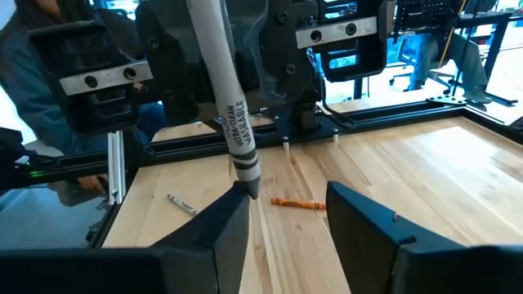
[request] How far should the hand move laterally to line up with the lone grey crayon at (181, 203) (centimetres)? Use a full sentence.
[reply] To line the gripper up with the lone grey crayon at (181, 203), it needs to move 14.9 centimetres left.
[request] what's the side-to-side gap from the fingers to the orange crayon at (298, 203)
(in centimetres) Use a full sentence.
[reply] The lateral offset of the orange crayon at (298, 203) from the gripper fingertips is 3.7 centimetres right.
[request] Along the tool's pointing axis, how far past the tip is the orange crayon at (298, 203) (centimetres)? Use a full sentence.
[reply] Moving straight along its axis, the tool tip reaches the level of the orange crayon at (298, 203) after 25.2 centimetres.
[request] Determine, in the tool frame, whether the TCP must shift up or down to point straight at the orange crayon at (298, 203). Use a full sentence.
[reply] To aim directly at the orange crayon at (298, 203), the end effector must shift, in its own frame, down.
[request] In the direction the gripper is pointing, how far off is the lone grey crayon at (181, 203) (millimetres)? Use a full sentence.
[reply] To be level with the lone grey crayon at (181, 203), the gripper must still advance 271 millimetres.
